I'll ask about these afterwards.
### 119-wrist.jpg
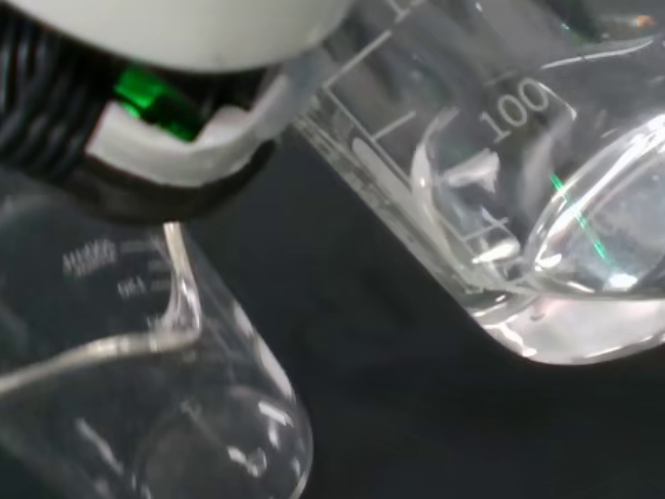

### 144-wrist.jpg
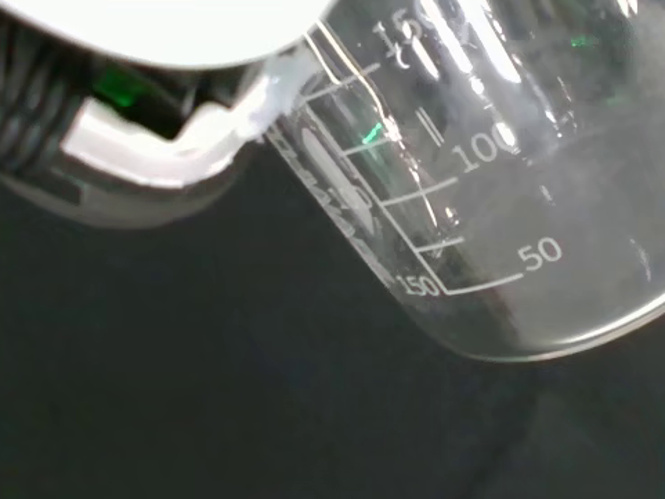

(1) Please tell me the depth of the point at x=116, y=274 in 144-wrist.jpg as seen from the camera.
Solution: around 247 millimetres
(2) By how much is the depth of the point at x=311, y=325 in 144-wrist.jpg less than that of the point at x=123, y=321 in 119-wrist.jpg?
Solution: 44 millimetres
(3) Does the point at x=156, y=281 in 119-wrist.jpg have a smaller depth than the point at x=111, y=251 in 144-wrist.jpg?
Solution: no
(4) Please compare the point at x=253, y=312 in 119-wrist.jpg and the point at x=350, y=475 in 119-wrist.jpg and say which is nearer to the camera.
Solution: the point at x=350, y=475 in 119-wrist.jpg
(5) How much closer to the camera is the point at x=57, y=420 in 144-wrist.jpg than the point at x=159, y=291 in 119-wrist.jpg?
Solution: 85 millimetres
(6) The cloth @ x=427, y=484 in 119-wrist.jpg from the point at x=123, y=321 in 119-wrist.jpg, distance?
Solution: around 139 millimetres
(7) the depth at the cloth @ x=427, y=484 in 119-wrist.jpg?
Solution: around 240 millimetres
